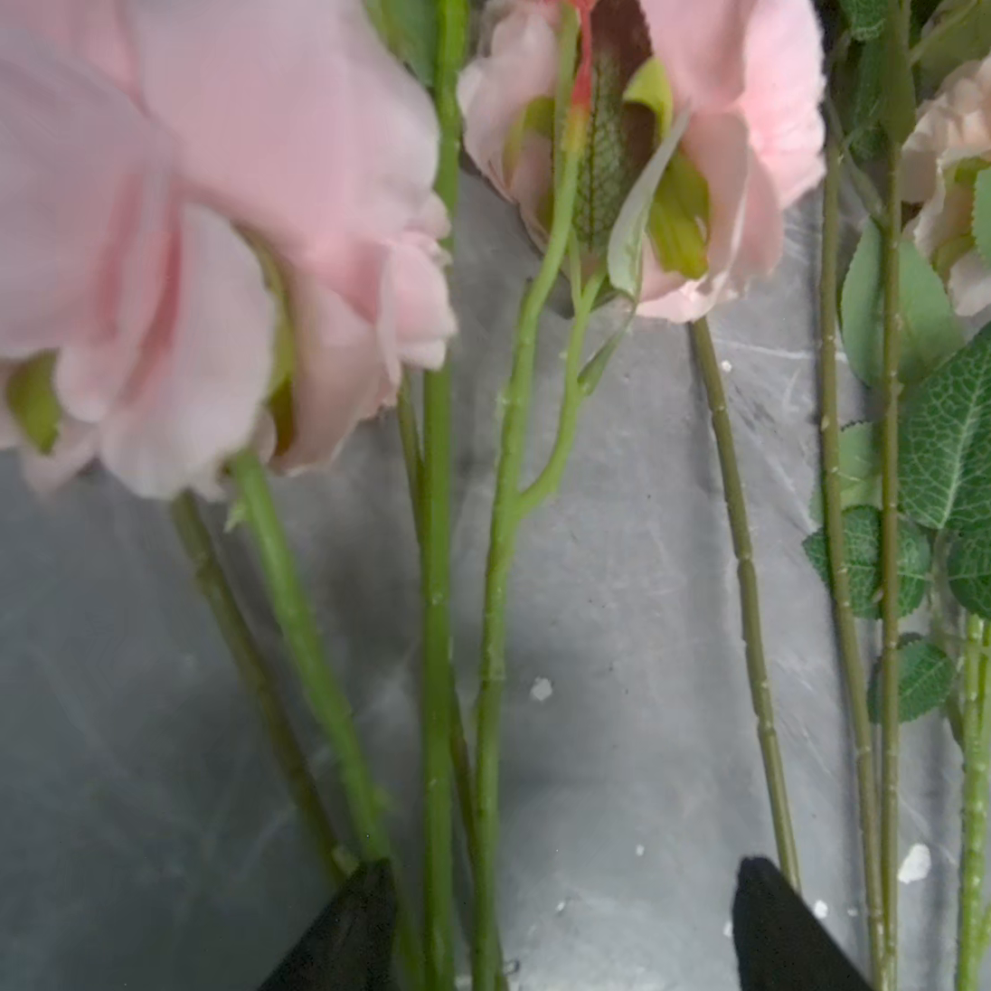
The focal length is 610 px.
If someone pokes the right side of the peony stem at <771, 743> from the camera's perspective, does it slide closer or farther with respect to the pale pink peony at <12, 171>? Answer: closer
If the camera may only move in a straight line, which of the pale pink peony at <12, 171> or the peony stem at <771, 743> is the shorter trip to bump? Answer: the pale pink peony
With depth measured from the camera, does `depth(the peony stem at <771, 743>) < depth(the pale pink peony at <12, 171>)` hold? Answer: no
Is the left half of the image free of the peony stem at <771, 743>? Answer: yes
